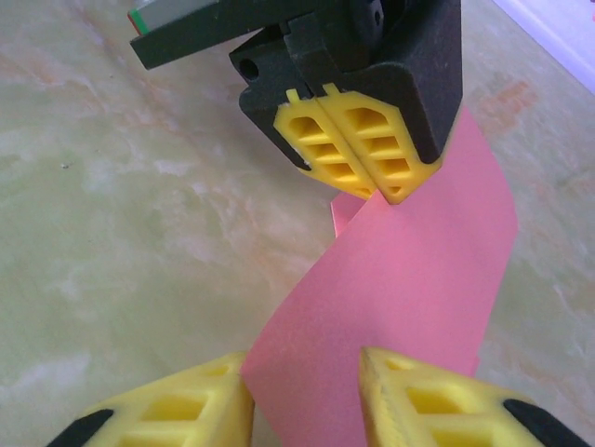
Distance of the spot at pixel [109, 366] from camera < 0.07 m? No.
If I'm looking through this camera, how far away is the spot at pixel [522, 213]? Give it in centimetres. 24.9
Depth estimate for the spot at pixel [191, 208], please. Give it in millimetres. 149
